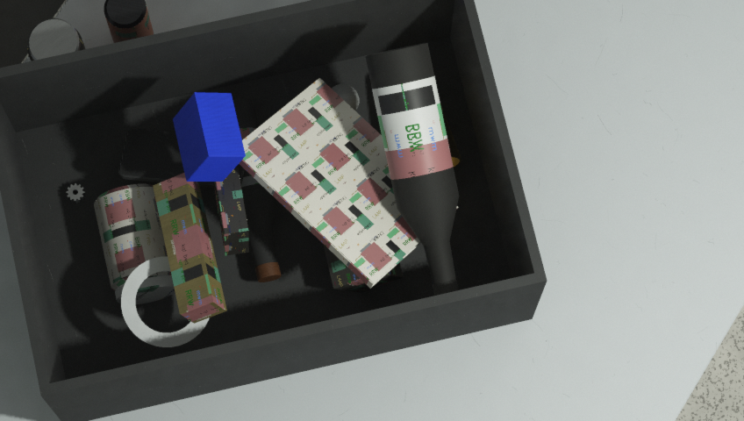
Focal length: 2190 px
[INFO] the jar at x=132, y=239 depth (metres): 2.70
[INFO] estimated depth of point x=534, y=163 (metres): 2.82
[INFO] distance from camera to the can at x=127, y=19 (metres): 2.72
[INFO] depth to point x=322, y=203 (metres): 2.62
[INFO] camera depth of the box at x=232, y=214 (metres): 2.63
[INFO] point x=69, y=352 depth from viewpoint (metres): 2.75
